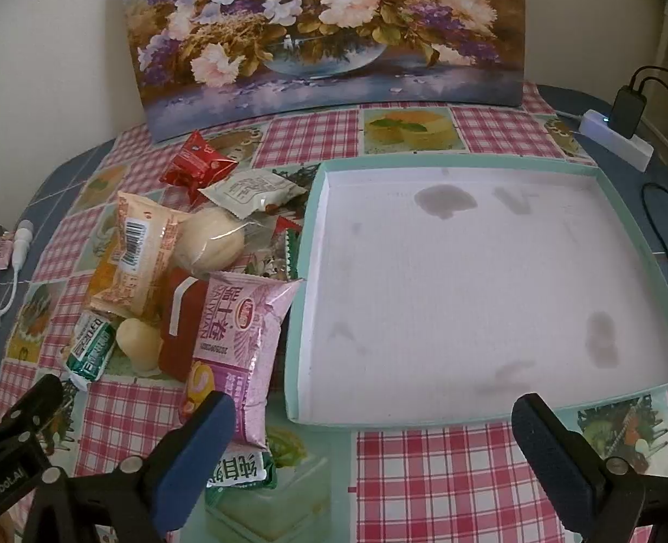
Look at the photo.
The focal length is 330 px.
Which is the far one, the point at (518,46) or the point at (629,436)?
the point at (518,46)
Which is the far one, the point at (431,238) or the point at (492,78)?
the point at (492,78)
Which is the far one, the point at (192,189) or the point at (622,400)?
the point at (192,189)
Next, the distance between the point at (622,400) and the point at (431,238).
195 millimeters
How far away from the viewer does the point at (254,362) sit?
163 millimeters
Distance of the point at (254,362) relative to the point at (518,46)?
494 millimeters
